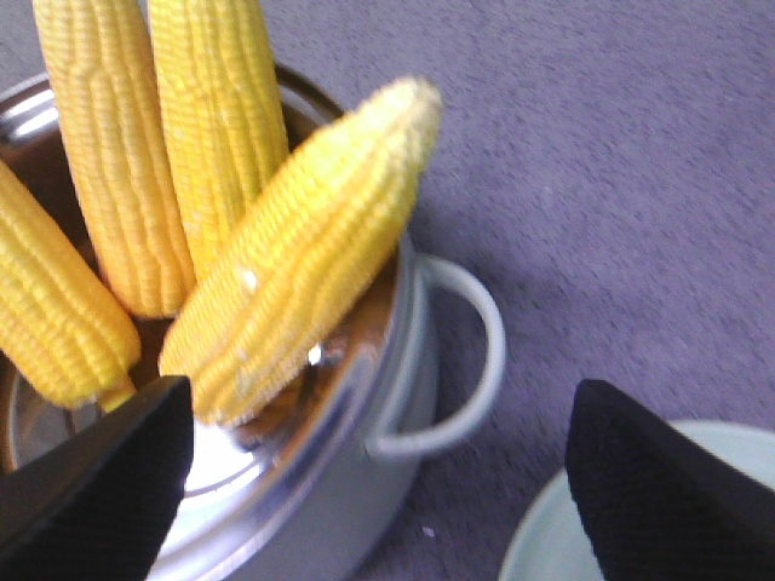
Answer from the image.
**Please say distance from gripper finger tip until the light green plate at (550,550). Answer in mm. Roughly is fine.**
approx 192mm

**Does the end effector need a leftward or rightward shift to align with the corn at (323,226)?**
From what I can see, left.

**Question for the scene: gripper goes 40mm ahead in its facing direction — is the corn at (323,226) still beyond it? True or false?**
true

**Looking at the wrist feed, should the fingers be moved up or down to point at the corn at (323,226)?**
Needs to go up.

